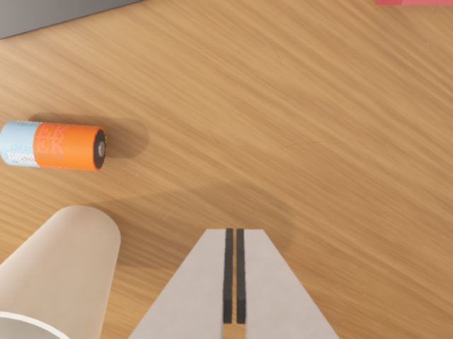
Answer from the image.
| sideways move to the cup located at (60, 277) | left by 84 mm |
| jaw alignment to the spot at pixel (1, 272) | left by 112 mm / down by 53 mm |
| lateral correction for the battery located at (53, 145) | left by 99 mm |
| in-hand camera vertical offset from the gripper axis to the cup located at (60, 277) | down by 57 mm |
| the battery located at (53, 145) forward distance from tips along the approach axis | 89 mm |
| fingertip-to-spot at pixel (417, 171) lateral offset | right by 121 mm |
